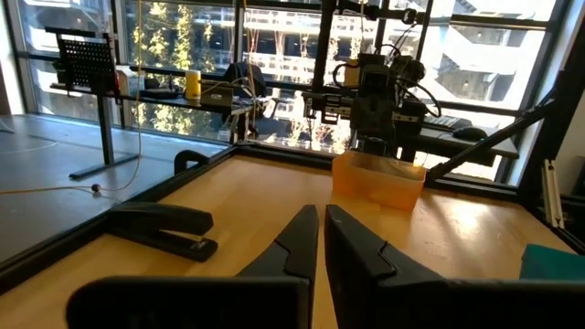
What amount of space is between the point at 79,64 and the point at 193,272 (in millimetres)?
2475

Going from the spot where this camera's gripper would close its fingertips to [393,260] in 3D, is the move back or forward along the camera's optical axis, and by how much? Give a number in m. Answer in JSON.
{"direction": "back", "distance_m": 0.045}

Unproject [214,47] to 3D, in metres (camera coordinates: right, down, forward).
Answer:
(-0.858, -1.272, 3.131)

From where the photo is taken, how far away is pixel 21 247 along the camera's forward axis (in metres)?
1.624

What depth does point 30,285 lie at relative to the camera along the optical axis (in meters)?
0.304

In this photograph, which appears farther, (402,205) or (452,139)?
(452,139)

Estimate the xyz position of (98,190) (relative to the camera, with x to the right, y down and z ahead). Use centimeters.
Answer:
(-161.0, 18.7, 240.1)

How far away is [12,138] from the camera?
3281 millimetres

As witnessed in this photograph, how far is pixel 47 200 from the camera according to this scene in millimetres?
2156

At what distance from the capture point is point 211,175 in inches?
25.66

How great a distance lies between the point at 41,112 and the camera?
4.038 metres

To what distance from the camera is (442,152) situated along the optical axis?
1.007m

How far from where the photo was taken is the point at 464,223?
22.13 inches

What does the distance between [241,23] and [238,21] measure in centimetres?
4.1

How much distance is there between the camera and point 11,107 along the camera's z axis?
12.570 feet

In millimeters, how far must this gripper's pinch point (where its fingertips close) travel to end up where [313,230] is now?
29

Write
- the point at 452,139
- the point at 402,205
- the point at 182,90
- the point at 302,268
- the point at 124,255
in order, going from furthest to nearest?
the point at 182,90 > the point at 452,139 > the point at 402,205 > the point at 124,255 > the point at 302,268

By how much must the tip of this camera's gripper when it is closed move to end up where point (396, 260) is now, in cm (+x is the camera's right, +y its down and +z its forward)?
(1.2, 0.1, -4.5)

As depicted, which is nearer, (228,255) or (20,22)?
(228,255)

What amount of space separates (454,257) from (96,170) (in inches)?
121.78

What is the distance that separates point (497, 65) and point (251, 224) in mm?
3353

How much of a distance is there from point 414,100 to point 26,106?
5186 mm

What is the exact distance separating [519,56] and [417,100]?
10.264 ft

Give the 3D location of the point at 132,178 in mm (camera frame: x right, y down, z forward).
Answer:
(-1480, 99, 2671)

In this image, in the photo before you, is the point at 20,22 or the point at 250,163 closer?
the point at 250,163

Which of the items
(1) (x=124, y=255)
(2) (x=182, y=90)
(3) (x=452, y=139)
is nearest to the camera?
(1) (x=124, y=255)

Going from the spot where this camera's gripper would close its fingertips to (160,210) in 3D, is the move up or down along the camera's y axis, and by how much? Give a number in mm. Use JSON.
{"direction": "down", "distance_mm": 37}
